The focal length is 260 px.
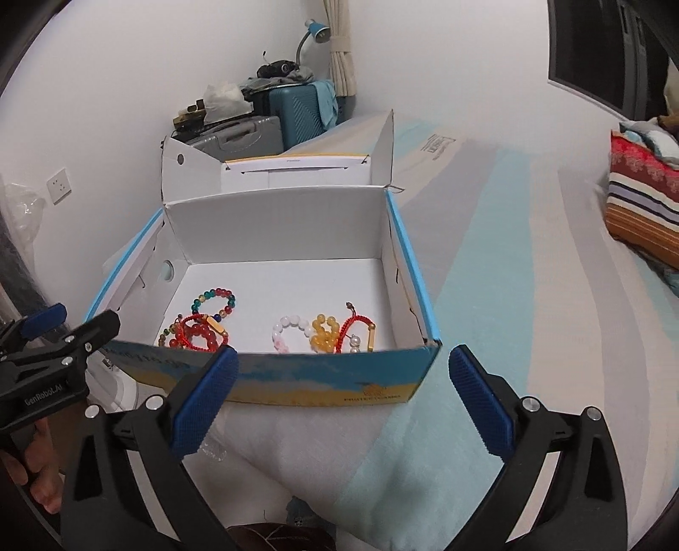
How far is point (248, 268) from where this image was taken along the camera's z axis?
384 millimetres

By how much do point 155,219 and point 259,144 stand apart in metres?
0.71

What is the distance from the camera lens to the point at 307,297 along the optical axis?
1.124ft

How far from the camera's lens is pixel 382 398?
22.6 cm

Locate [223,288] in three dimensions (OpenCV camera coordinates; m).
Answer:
(-0.182, 0.018, 0.356)

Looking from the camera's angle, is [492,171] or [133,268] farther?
[492,171]

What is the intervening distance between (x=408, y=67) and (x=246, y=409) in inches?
55.07

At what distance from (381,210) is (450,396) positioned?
0.813 feet

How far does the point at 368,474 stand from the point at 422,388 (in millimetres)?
107

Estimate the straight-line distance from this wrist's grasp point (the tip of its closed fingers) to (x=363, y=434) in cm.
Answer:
14.6

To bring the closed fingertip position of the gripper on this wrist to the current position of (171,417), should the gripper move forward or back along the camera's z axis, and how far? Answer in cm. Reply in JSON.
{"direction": "back", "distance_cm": 7.3}

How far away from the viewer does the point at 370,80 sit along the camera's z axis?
1.07 m

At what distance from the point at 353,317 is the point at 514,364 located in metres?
0.21

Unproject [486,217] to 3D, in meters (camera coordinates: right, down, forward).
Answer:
(0.322, -0.136, 0.528)

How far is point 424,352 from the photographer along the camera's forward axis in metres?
0.16

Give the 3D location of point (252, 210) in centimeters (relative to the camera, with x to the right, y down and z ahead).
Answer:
(-13.0, -9.1, 33.7)

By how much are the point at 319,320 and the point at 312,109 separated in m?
1.08

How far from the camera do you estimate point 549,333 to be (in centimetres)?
27.9

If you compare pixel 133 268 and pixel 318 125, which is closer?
pixel 133 268

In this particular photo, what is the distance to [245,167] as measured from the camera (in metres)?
0.52

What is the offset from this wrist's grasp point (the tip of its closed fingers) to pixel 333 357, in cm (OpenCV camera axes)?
(-0.9, 1.5, 3.2)

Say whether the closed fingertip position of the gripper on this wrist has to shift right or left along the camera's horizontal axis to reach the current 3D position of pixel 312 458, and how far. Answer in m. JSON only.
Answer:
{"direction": "left", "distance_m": 0.033}

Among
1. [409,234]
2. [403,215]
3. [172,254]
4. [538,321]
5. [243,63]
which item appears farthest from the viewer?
[243,63]

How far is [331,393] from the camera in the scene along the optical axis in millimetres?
209

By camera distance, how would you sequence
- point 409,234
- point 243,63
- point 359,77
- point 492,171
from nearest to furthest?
point 409,234 → point 492,171 → point 243,63 → point 359,77

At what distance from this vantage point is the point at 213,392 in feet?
0.27

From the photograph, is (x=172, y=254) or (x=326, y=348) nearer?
(x=326, y=348)
